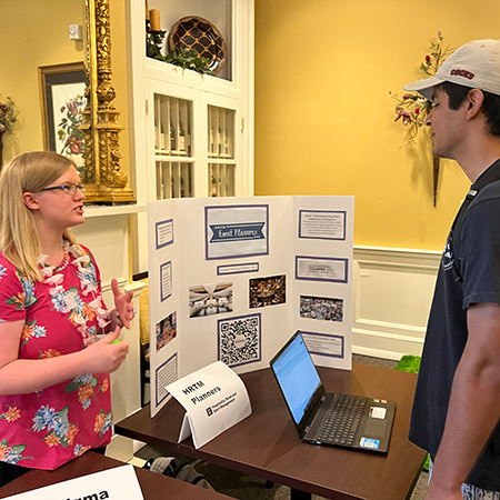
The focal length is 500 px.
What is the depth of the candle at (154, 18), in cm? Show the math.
Opposite edges: (154, 8), (155, 31)
Real span ≈ 15.1 cm
Span in the image = √((155 - 154)² + (31 - 8)²) = 23 px
Depth = focal length × real span / span in the image = 500 × 15.1 / 23 = 328.3 cm
